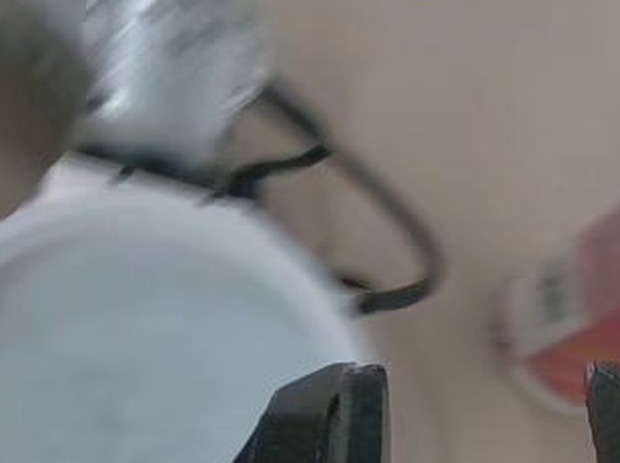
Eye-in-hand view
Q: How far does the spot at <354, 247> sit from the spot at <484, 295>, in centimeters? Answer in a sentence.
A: The actual distance between the spot at <484, 295> and the spot at <354, 247> is close to 6.4 cm.
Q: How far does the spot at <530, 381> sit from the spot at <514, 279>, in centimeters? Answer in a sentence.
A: The actual distance between the spot at <514, 279> and the spot at <530, 381> is close to 4.7 cm.
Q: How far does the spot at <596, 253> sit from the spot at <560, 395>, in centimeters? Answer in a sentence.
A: The actual distance between the spot at <560, 395> and the spot at <596, 253> is close to 6.6 cm.
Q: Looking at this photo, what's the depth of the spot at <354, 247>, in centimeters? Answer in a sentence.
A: The estimated depth of the spot at <354, 247> from the camera is 30.0 cm.
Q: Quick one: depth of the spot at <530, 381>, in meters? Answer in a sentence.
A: The distance between the lens and the spot at <530, 381> is 0.310 m.
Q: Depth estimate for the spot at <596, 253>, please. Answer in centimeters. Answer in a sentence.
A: The spot at <596, 253> appears at a camera distance of 27.7 cm.
